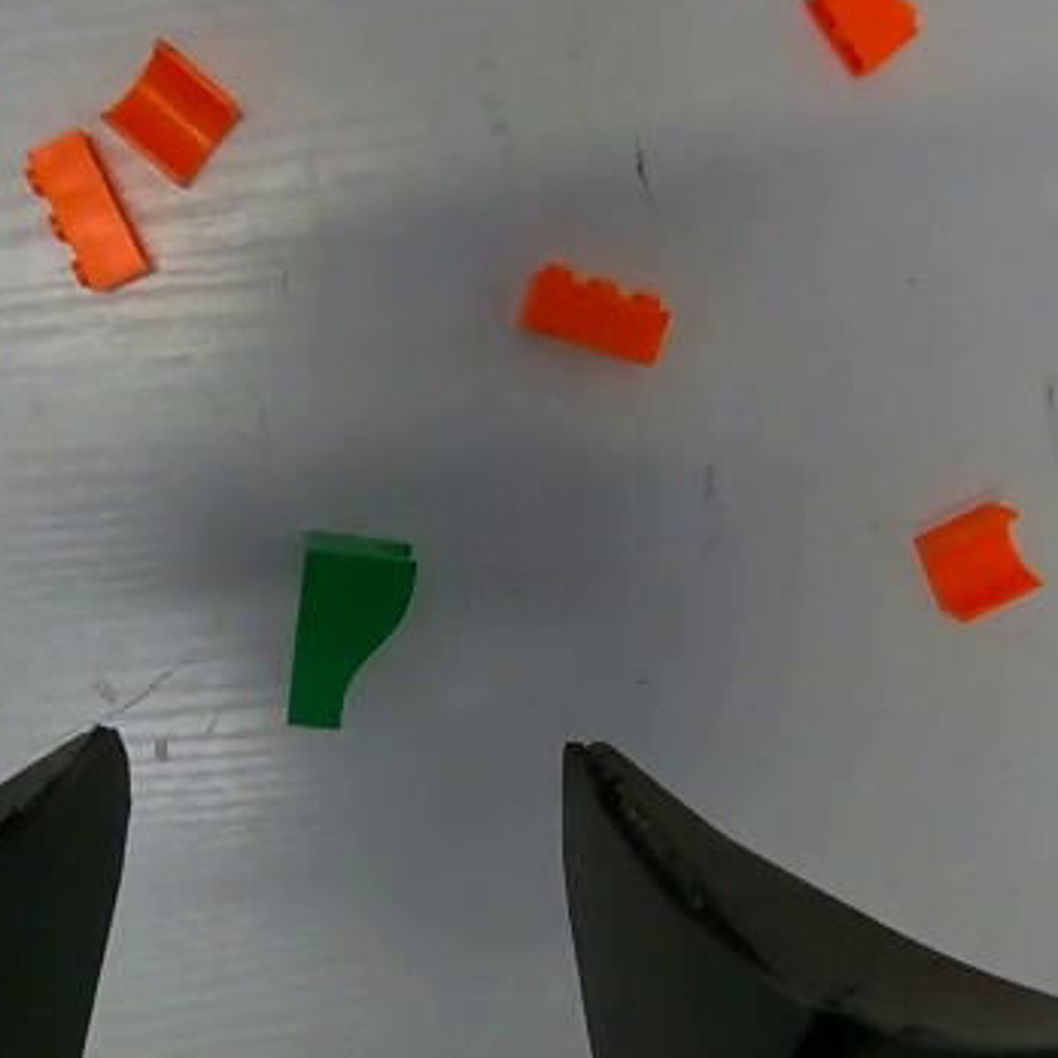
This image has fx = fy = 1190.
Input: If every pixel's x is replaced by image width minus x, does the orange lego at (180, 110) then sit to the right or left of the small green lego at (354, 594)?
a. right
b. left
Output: a.
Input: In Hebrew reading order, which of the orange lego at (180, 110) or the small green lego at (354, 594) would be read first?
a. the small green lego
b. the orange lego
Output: a.
